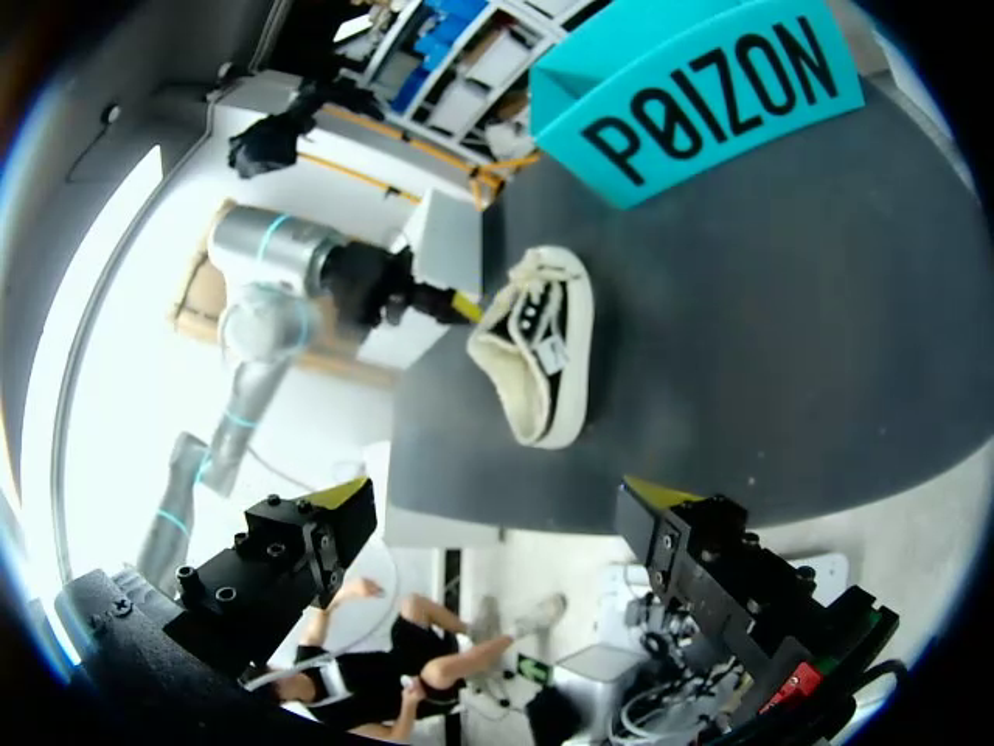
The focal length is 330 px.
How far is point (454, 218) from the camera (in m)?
0.68
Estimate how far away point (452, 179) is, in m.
2.15
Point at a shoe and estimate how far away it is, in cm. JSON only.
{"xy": [539, 347], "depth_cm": 33.5}
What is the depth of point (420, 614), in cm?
113.9
